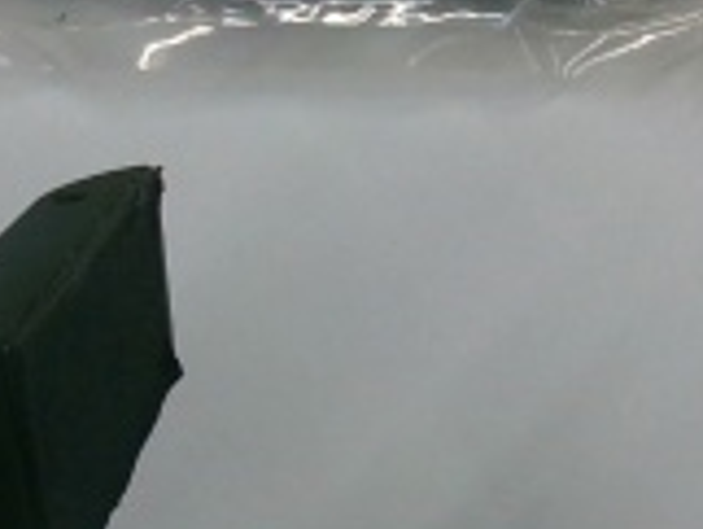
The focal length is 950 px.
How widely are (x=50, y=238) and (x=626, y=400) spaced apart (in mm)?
122

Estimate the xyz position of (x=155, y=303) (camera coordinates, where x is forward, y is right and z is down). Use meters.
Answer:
(0.106, -0.021, 0.004)

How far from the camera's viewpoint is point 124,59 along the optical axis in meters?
0.216

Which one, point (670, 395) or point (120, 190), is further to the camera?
point (670, 395)

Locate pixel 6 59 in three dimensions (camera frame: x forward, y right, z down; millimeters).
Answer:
(218, -77, -46)

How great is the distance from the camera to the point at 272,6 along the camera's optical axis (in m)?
0.213

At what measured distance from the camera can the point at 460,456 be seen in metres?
0.173

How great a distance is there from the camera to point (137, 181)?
106 millimetres

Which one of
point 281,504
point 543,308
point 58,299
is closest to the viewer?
point 58,299

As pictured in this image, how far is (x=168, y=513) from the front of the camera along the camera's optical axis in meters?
0.167

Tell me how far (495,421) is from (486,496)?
0.048ft

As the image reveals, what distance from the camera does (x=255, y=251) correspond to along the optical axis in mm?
196

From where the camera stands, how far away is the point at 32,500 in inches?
3.08

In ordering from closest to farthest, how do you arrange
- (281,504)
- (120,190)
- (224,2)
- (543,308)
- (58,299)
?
(58,299)
(120,190)
(281,504)
(543,308)
(224,2)

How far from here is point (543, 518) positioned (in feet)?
0.548

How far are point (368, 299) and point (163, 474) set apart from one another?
0.170 feet

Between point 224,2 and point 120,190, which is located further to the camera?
point 224,2

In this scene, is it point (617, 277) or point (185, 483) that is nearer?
point (185, 483)

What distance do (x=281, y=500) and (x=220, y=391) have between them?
0.080 feet

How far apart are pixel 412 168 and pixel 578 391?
2.41 inches

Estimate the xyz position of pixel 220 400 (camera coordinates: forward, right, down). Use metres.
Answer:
(0.179, -0.024, 0.025)

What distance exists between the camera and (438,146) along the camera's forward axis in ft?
0.691

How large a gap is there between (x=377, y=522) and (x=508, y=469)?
0.026 meters
